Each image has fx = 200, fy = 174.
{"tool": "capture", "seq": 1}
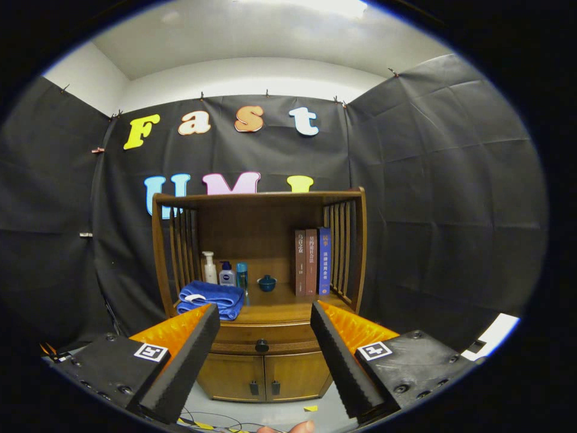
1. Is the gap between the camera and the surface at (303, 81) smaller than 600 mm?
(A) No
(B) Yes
A
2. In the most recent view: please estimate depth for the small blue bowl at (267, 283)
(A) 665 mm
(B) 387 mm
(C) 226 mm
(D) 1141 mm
A
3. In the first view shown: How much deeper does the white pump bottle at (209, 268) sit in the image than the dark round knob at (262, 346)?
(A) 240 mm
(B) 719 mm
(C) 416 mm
A
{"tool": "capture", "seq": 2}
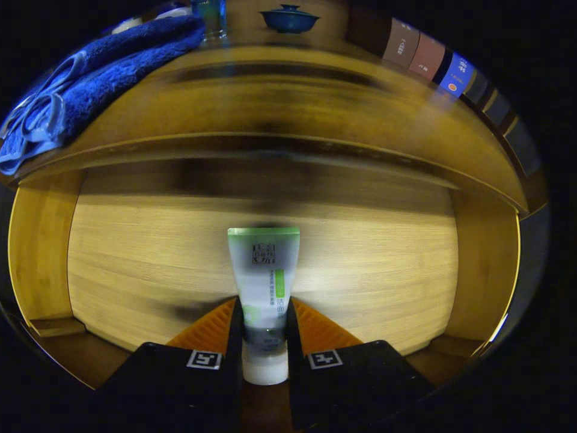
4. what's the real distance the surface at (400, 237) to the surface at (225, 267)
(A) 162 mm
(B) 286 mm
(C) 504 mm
A
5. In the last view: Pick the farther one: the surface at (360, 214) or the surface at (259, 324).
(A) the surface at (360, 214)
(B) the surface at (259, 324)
A
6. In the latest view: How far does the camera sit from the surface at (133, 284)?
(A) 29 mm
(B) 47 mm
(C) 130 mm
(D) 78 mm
C
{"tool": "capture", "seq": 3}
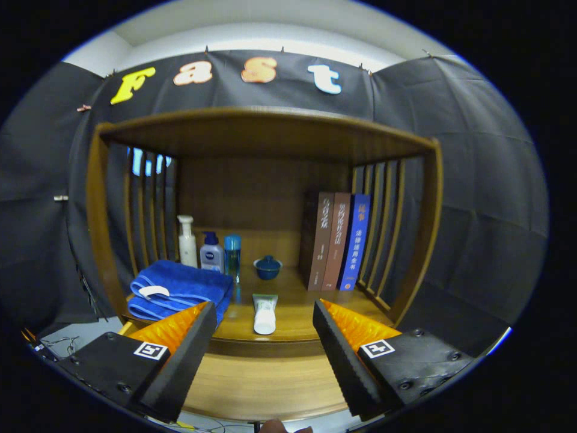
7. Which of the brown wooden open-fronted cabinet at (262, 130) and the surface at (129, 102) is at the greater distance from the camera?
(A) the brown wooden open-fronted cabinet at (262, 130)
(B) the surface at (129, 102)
B
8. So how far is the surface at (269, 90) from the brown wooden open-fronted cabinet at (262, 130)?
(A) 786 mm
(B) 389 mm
A
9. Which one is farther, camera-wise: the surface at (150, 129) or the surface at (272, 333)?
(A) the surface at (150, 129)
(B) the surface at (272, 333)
B
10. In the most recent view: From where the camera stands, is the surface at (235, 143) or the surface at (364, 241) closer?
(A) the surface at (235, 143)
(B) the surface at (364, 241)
A
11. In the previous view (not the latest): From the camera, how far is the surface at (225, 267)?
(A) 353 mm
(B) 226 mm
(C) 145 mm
C
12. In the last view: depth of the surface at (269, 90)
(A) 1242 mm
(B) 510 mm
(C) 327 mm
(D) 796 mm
D
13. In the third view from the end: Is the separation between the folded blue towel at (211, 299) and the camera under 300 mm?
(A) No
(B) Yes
A
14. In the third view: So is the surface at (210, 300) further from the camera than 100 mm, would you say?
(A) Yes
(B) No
A
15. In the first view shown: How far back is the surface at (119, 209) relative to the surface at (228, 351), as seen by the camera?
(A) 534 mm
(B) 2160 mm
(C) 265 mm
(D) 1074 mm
A
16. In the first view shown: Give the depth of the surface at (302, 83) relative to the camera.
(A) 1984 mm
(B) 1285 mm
B
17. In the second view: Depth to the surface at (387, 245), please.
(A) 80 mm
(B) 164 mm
B
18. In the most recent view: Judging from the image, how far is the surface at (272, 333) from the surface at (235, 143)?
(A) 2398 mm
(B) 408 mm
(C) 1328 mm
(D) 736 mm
B
